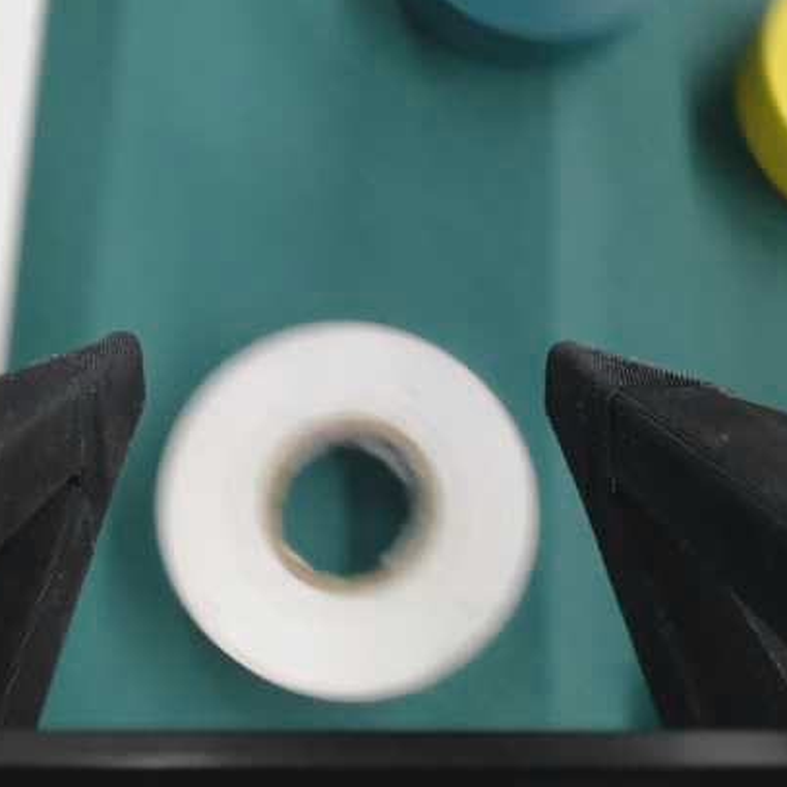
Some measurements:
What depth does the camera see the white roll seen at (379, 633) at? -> 242 mm
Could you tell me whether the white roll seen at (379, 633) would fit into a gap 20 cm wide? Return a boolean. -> true
